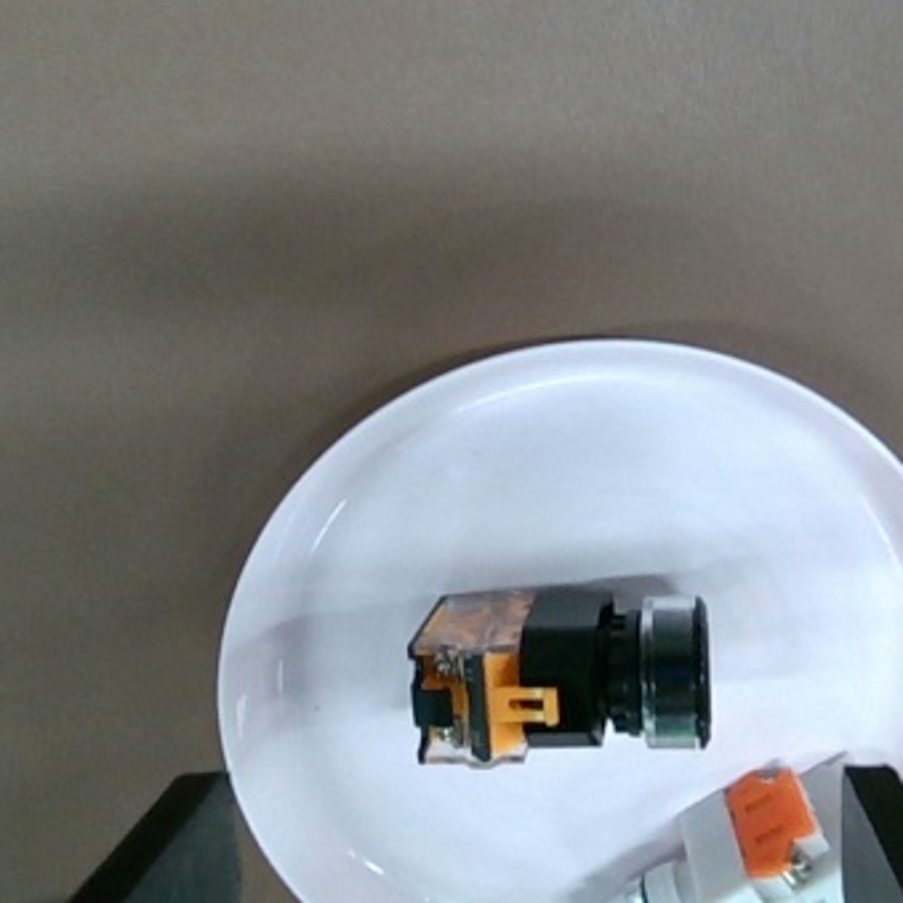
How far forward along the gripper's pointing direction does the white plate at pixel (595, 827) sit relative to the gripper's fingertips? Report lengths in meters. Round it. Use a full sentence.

Only counting the approach direction, the white plate at pixel (595, 827) is forward of the fingertip plane by 0.11 m.

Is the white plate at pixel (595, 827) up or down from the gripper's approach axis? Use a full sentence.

In the gripper's own frame, pointing straight at the white plate at pixel (595, 827) requires the gripper to move down.

